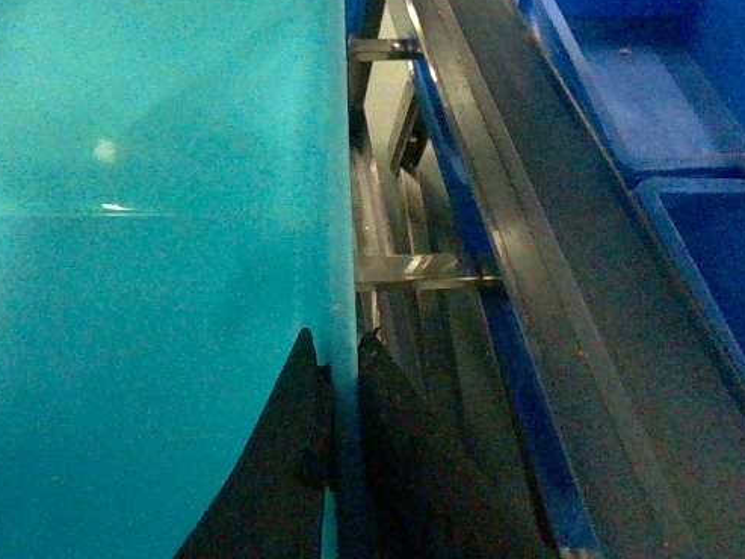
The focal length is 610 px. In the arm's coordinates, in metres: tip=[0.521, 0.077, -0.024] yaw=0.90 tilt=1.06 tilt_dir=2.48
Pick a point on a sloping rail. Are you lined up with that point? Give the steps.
Sloping rail: pixel (496, 212)
Going straight down, the gripper lands at: (337, 341)
Gap right in the image: about 0.105 m
Gap up in the image: about 0.142 m
Image right, in the arm's axes = (cos(yaw), sin(yaw)) = (cos(0.90), sin(0.90)) = (0.622, 0.783)
Image up, in the arm's axes = (-sin(yaw), cos(yaw)) = (-0.783, 0.622)
Move = gap right * image right + gap up * image up = 0.105 * (0.622, 0.783) + 0.142 * (-0.783, 0.622) = (-0.046, 0.171) m
Target = tip + move = (0.521, 0.077) + (-0.046, 0.171) = (0.475, 0.248) m
Distance to move = sqrt((-0.046)^2 + 0.171^2) = 0.177 m
Lined up (within 0.02 m)? 0.177 >= 0.02, so no
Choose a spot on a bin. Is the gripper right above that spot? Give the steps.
Bin: pixel (56, 212)
Going straight down, the gripper lands at: (337, 341)
Gap right in the image: about -0.097 m
Gap up in the image: about 0.081 m
Image right, in the arm's axes = (cos(yaw), sin(yaw)) = (cos(0.90), sin(0.90)) = (0.622, 0.783)
Image up, in the arm's axes = (-sin(yaw), cos(yaw)) = (-0.783, 0.622)
Move = gap right * image right + gap up * image up = -0.097 * (0.622, 0.783) + 0.081 * (-0.783, 0.622) = (-0.124, -0.026) m
Target = tip + move = (0.521, 0.077) + (-0.124, -0.026) = (0.397, 0.051) m
Distance to move = sqrt((-0.124)^2 + (-0.026)^2) = 0.127 m
Lined up (within 0.02 m)? 0.127 >= 0.02, so no
